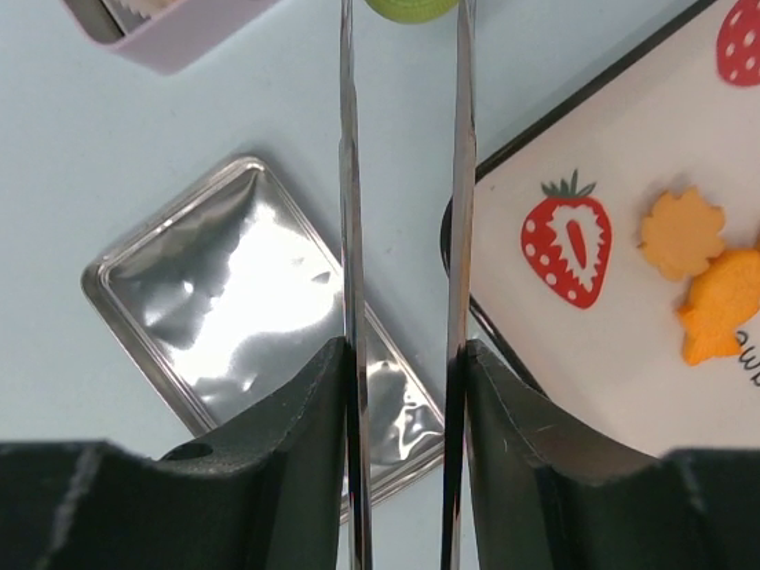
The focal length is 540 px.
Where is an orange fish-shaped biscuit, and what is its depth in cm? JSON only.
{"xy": [724, 298], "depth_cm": 26.1}
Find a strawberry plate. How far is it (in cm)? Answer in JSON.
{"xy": [727, 105], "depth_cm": 26.1}
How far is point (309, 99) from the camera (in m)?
0.27
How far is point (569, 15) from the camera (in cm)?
25.8
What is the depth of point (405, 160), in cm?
27.2
